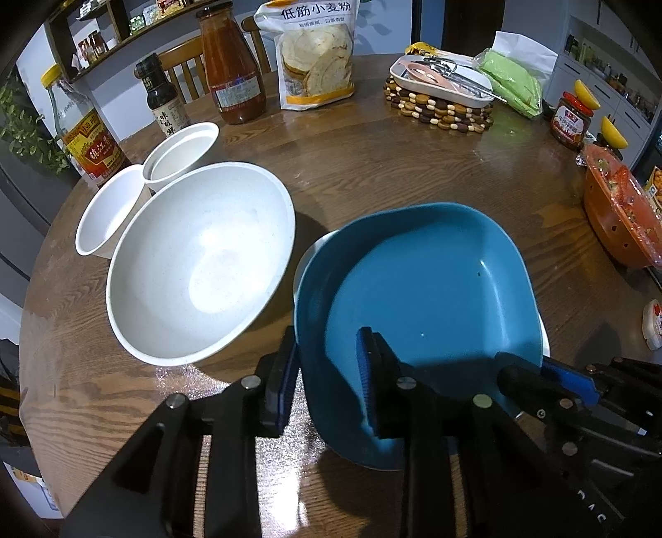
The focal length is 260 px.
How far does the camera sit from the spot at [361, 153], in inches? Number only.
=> 9.4
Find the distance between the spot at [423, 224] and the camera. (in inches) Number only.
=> 5.4
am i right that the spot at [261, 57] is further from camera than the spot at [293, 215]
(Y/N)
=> Y
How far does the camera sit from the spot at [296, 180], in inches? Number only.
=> 8.9
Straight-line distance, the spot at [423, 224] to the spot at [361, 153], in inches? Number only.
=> 5.5
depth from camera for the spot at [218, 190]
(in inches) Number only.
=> 6.7
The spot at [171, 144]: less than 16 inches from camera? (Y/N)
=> Y
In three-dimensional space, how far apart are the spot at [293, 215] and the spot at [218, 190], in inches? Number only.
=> 3.2
